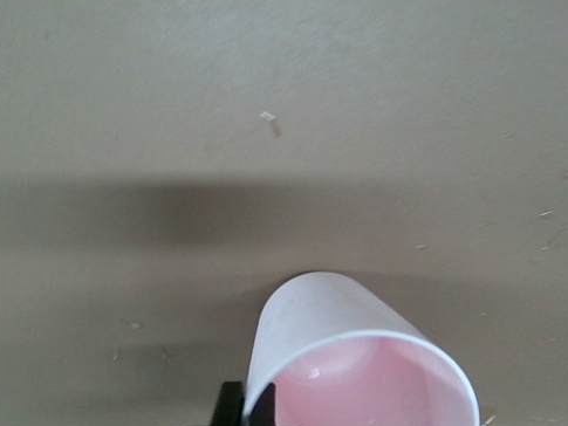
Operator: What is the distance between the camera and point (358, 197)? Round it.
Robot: Somewhere near 20 centimetres.
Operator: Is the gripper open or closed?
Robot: The gripper looks closed on the rim of the cup.
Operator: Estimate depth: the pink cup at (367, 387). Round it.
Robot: Estimated at 20 centimetres.
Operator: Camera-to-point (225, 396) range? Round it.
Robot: Depth: 15 centimetres.
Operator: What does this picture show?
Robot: A pale pink cup with its opening toward the camera is at the bottom of the picture, with dark gripper tips at its rim and a plain greyish-beige surface with small pale flecks behind it.
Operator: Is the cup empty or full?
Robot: The cup looks empty.
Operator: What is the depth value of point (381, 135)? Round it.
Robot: Roughly 20 centimetres.
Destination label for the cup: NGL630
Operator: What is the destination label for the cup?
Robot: The destination label for the cup is NGL630.
